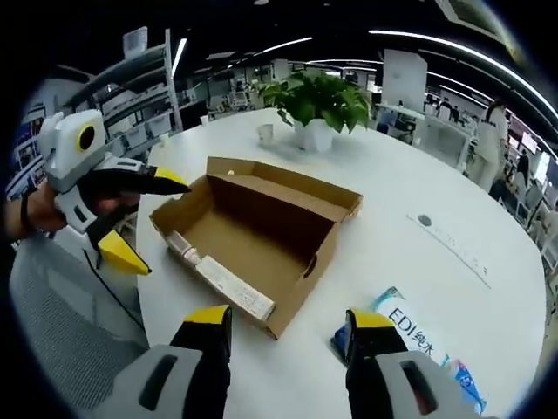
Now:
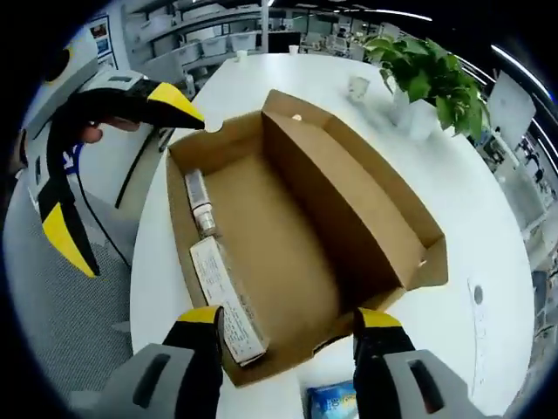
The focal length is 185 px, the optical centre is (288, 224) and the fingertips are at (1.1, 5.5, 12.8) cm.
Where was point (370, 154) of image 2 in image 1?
[294, 177]
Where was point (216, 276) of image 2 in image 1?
[221, 273]
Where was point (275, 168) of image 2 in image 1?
[229, 212]
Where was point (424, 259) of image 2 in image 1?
[350, 213]
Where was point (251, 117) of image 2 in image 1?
[200, 181]
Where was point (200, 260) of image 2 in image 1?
[204, 270]
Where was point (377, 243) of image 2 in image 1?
[313, 212]
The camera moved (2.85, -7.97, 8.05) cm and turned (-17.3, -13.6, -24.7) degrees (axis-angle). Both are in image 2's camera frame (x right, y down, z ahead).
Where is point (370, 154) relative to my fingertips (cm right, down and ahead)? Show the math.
Match in image 1: (294, 177)
Lens distortion: too large to triangulate
Estimated depth ≈ 27.6 cm
Right of the camera ≈ 13.9 cm
Down from the camera ≈ -11.8 cm
From the fingertips = (right, down, depth) − fingertips = (13.9, -11.8, 27.6) − (1.1, 5.5, 12.8) = (12.8, -17.3, 14.8) cm
If I closed now, would that point be between the fingertips? no
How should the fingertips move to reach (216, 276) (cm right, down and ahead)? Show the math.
Match in image 1: (221, 273)
Lens distortion: small
With the camera's turn undone = (221, 273) rotated by (17.3, 13.6, 24.7) degrees = (266, 195)
Parallax in y = 195 − 276 = -81 px
Pixels from centre = 195 − 224 = -29 px
Depth = (focal length × move down − pixels from centre × move ahead) ÷ parallax = (185 × (-7.97) − (-29) × 8.05) ÷ (-81) = (-1474.45 − (-233.45)) ÷ (-81) = -1241 ÷ (-81) = 15.3 cm
Right of the camera ≈ -6.5 cm
Down from the camera ≈ 4.7 cm
From the fingertips = (right, down, depth) − fingertips = (-6.5, 4.7, 15.3) − (1.1, 5.5, 12.8) = (-7.6, -0.8, 2.5) cm
If I closed now, would that point be between the fingertips? no
